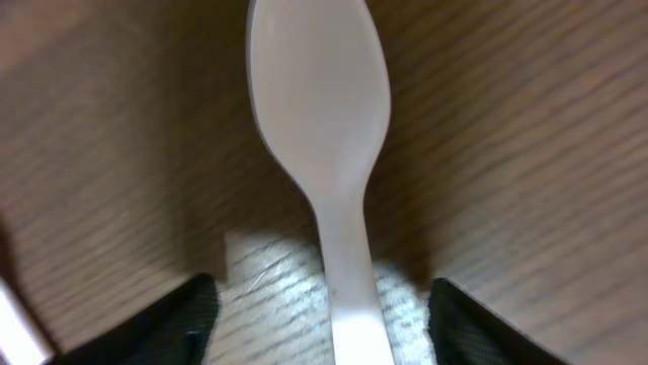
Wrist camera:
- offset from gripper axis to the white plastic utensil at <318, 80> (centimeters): 0.0 left, 6.2 up
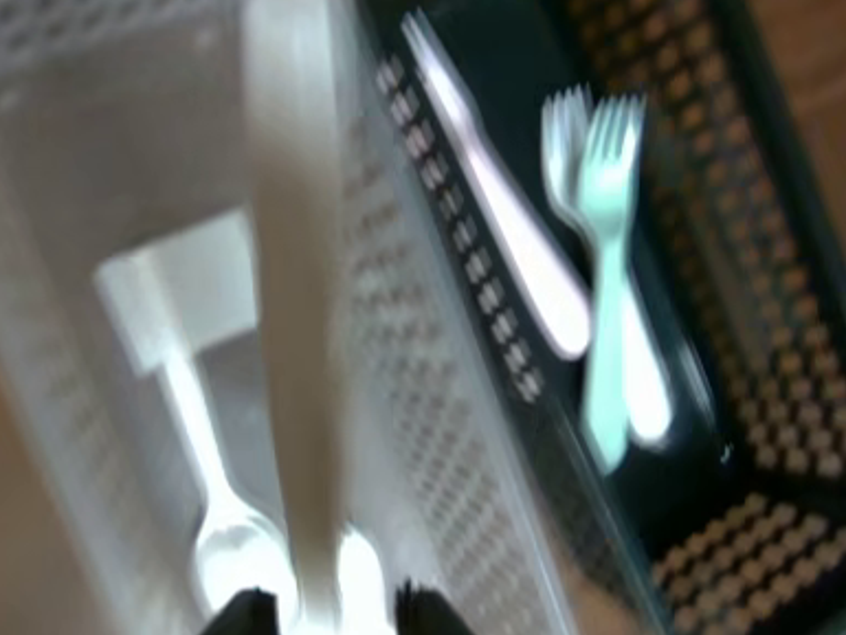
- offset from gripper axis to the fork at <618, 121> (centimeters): 12.1 right, 3.6 up
